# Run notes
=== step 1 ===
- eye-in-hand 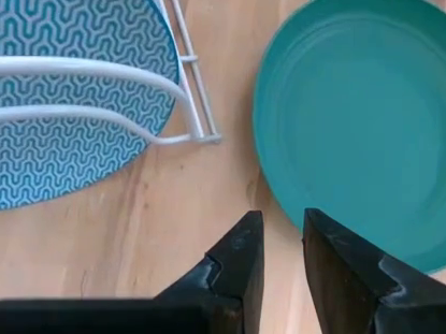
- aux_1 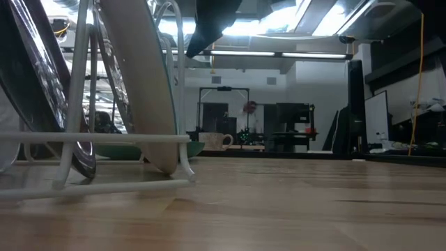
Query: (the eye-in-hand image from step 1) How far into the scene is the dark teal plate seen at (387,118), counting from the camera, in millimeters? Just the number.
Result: 321
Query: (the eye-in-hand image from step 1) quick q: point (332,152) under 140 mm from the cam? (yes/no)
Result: no
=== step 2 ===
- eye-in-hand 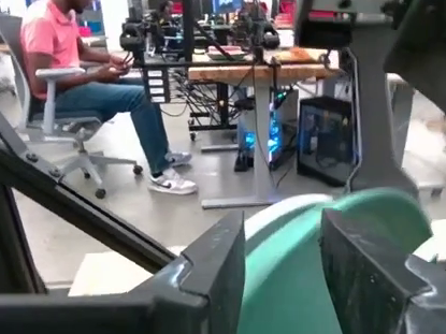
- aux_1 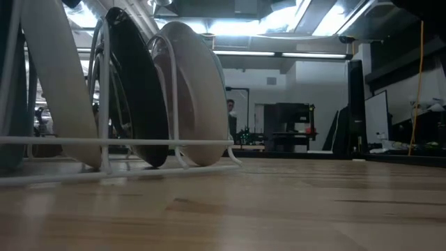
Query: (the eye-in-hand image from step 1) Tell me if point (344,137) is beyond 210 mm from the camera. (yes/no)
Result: yes
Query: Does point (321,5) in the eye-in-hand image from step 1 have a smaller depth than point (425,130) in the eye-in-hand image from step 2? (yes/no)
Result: yes
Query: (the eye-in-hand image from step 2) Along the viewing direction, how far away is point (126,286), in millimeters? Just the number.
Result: 467
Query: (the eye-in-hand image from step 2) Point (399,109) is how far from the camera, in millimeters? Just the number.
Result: 1815
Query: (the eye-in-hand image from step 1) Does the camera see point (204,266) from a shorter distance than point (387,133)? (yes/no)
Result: yes
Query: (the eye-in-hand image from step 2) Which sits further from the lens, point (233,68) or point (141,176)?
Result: point (141,176)
